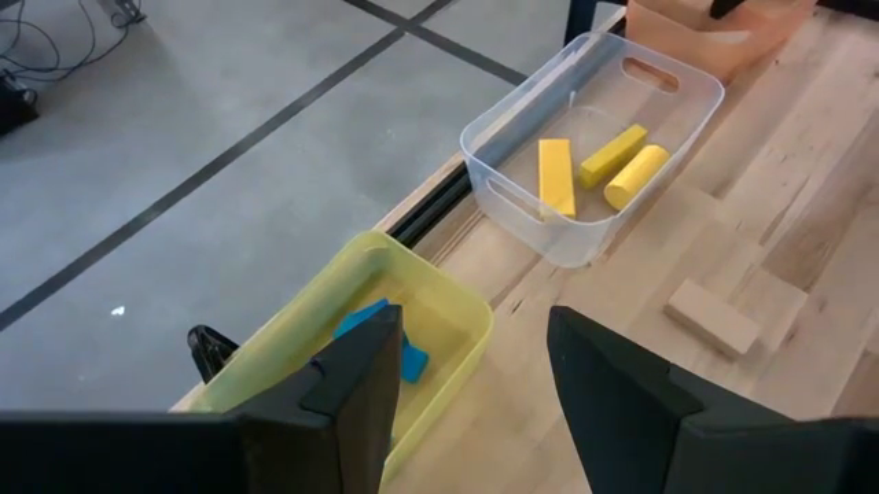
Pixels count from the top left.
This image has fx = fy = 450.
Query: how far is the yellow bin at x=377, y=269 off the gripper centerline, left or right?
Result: Measured left/right from the fingertips, the yellow bin at x=377, y=269 sits 66 millimeters to the left.
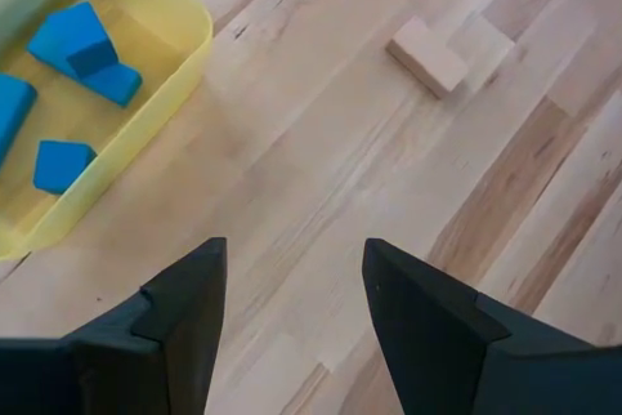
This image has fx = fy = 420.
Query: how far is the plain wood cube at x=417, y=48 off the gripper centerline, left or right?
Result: Measured left/right from the fingertips, the plain wood cube at x=417, y=48 sits 106 millimeters to the right.
